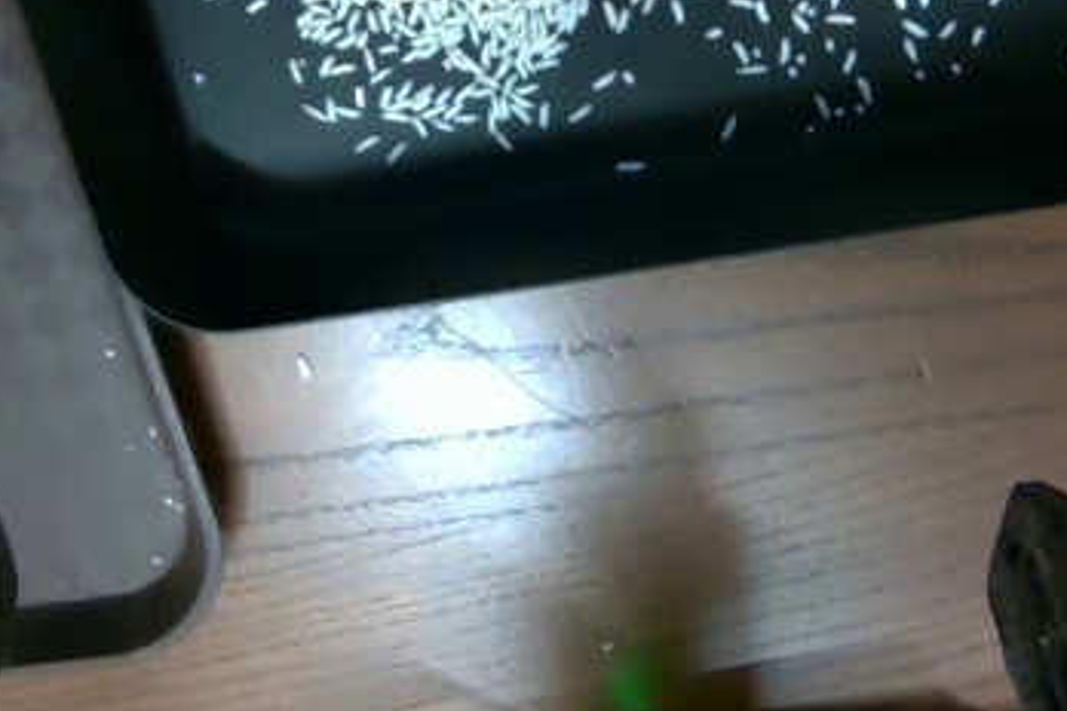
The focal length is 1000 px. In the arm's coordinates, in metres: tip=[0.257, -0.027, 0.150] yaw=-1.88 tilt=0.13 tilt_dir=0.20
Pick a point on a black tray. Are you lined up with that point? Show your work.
Black tray: pixel (268, 231)
Where the gripper would land: (527, 153)
Error right in the image ≈ -0.067 m
Error up in the image ≈ -0.023 m
Image right, in the arm's axes = (cos(yaw), sin(yaw)) = (cos(-1.88), sin(-1.88)) = (-0.304, -0.953)
Image up, in the arm's axes = (-sin(yaw), cos(yaw)) = (0.953, -0.304)
Move = error right · image right + error up · image up = -0.067 · (-0.304, -0.953) + (-0.023) · (0.953, -0.304) = (-0.002, 0.071) m
Target = tip + move = (0.257, -0.027) + (-0.002, 0.071) = (0.255, 0.044) m
Distance to move = √((-0.002)² + 0.071²) = 0.071 m
Lined up (within 0.02 m)? 0.071 ≥ 0.02, so no
